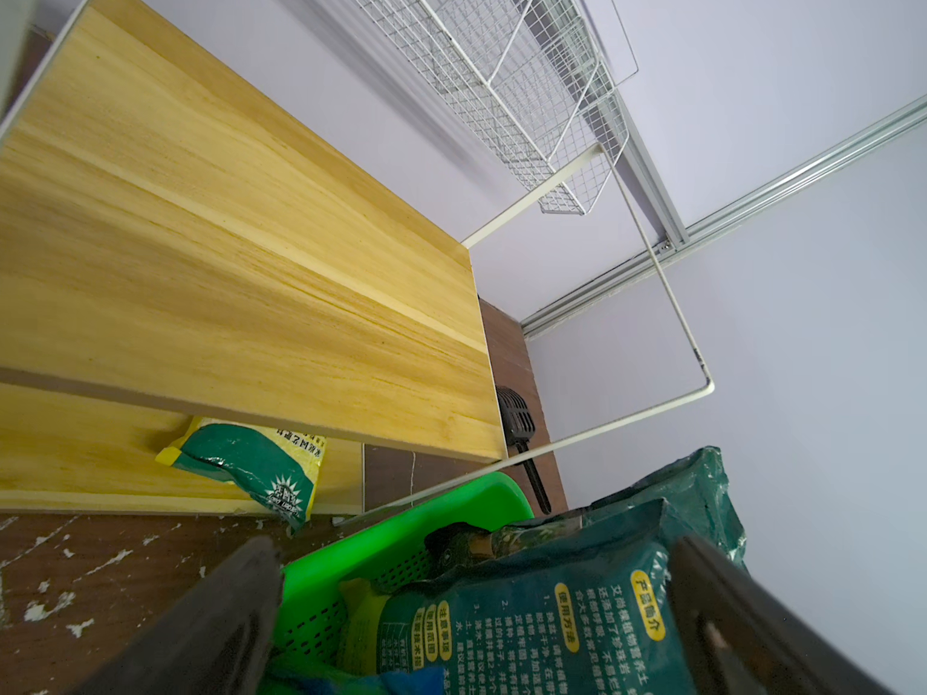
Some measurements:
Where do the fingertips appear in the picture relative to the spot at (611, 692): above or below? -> Above.
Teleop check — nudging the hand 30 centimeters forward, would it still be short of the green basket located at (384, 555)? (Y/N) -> N.
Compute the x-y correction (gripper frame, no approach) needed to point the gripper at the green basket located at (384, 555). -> Left by 7.8 centimeters, down by 26.4 centimeters.
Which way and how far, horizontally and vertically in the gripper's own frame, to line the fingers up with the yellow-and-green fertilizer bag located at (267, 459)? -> Left by 15.7 centimeters, down by 14.2 centimeters.
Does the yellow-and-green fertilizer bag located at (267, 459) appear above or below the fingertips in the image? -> Above.
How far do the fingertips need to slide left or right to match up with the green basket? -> Left by 7.8 centimeters.
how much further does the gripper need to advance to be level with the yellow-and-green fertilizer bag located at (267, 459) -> 17.8 centimeters.
